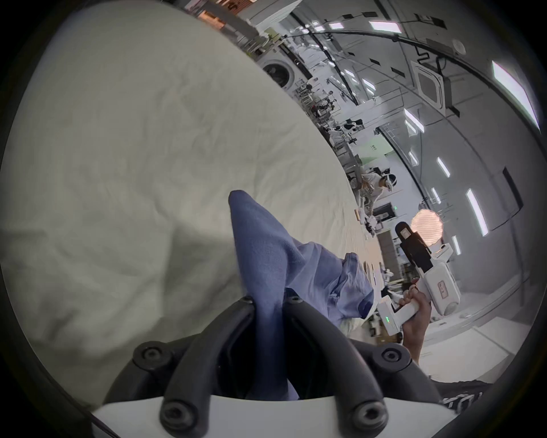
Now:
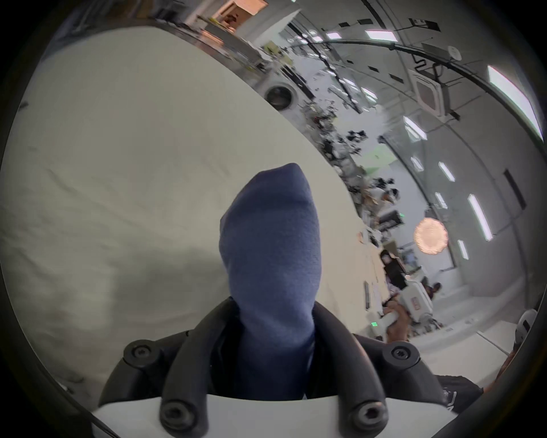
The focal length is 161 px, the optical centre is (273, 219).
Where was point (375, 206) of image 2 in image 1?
[371, 191]
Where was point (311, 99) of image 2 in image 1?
[306, 78]
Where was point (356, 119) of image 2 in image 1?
[354, 110]
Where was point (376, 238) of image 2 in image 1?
[371, 226]
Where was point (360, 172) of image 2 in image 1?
[356, 162]
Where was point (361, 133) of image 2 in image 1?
[359, 121]
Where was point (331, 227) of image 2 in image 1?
[322, 187]
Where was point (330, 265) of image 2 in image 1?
[320, 229]
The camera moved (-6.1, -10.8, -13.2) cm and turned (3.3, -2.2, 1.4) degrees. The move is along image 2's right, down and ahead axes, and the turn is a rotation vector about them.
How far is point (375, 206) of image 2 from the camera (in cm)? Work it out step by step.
In image 1: (371, 191)
Lens distortion: too large to triangulate
Depth by eye ≈ 227.5 cm
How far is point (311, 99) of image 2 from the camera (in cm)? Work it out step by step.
In image 1: (306, 78)
Lens distortion: too large to triangulate
Depth by eye ≈ 163.9 cm
